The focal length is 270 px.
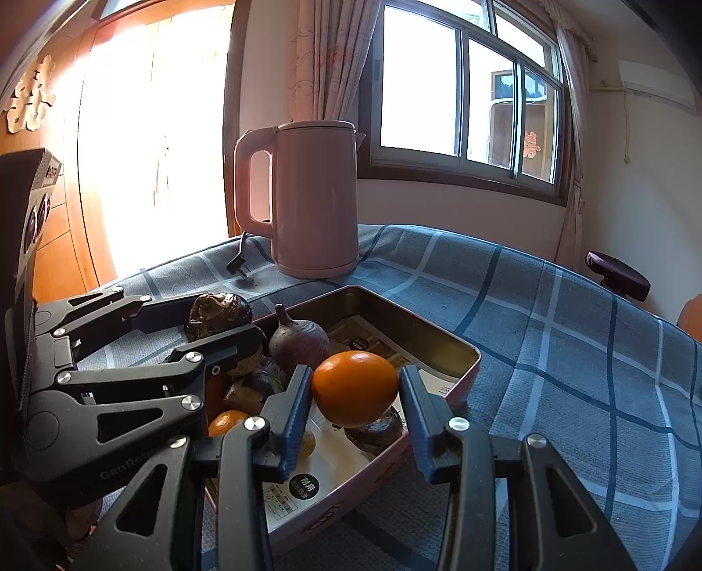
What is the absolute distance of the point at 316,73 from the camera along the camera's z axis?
0.709 meters

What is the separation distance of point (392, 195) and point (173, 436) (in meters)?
1.234

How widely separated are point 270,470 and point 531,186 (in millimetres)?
2120

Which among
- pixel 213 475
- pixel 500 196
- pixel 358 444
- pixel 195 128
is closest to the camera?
pixel 213 475

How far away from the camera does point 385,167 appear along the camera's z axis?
1.077 meters

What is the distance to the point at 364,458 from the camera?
15.6 cm

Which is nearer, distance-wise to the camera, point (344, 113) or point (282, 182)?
point (282, 182)

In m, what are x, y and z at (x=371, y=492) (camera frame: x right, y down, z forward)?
(0.011, 0.113, 0.131)

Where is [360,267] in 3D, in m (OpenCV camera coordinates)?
(0.011, -0.056, 0.432)

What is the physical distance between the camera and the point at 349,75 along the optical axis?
0.731m

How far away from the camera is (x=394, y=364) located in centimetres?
23.7

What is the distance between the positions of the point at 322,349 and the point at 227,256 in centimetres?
30.4

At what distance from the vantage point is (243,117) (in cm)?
79.2

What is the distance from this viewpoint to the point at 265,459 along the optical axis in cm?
6.5

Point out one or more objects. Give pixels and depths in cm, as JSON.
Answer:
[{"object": "pointed stem", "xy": [283, 316], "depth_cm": 20.8}]

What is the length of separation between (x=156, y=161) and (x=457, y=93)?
152.0cm

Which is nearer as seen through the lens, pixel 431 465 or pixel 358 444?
pixel 431 465

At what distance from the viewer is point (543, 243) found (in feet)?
5.583
